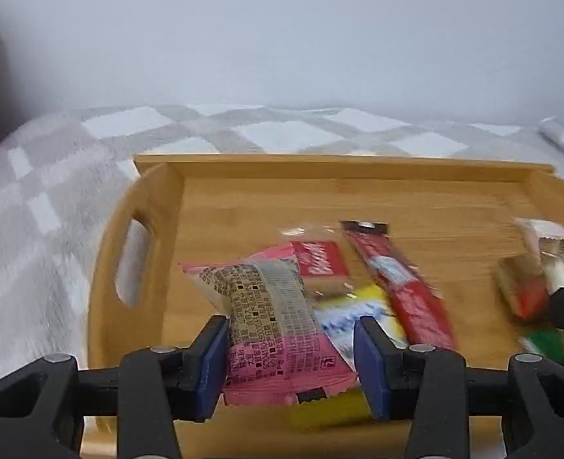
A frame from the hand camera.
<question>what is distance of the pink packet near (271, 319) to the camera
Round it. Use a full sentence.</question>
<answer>The distance between the lens and the pink packet near (271, 319) is 15cm.</answer>
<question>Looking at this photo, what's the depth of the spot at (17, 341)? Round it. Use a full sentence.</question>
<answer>The spot at (17, 341) appears at a camera distance of 26cm.</answer>
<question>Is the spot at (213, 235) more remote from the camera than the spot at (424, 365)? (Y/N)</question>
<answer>Y</answer>
